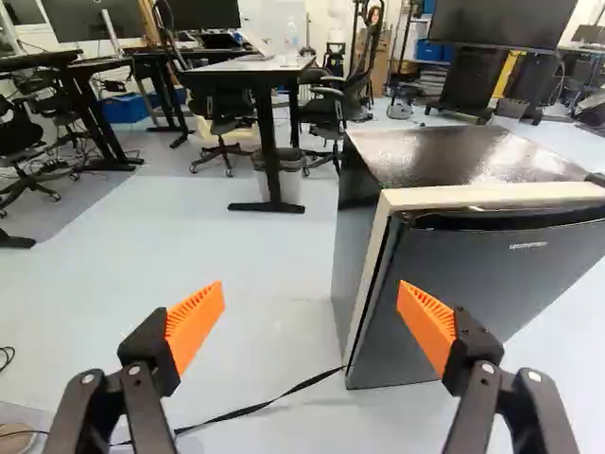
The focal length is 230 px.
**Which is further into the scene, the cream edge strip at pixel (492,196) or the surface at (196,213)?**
The surface at (196,213).

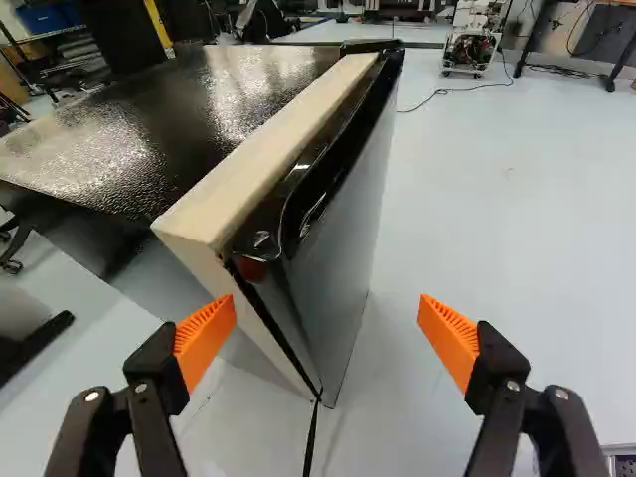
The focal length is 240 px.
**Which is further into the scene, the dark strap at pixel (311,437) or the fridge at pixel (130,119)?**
The dark strap.

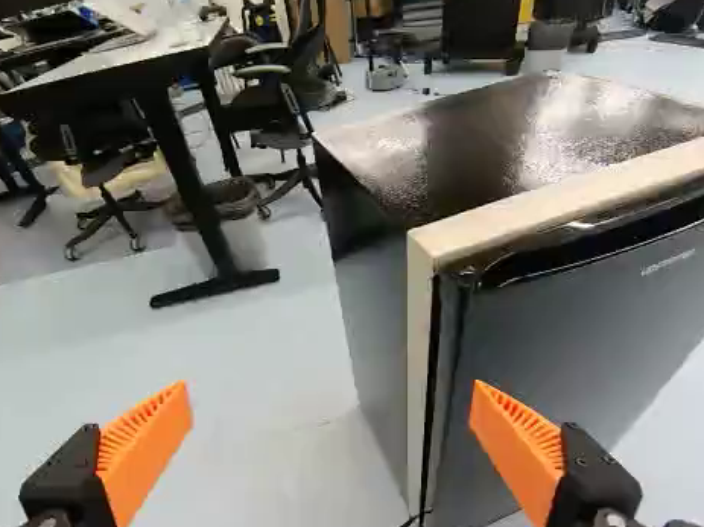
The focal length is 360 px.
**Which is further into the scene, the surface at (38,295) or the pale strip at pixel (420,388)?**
The surface at (38,295).

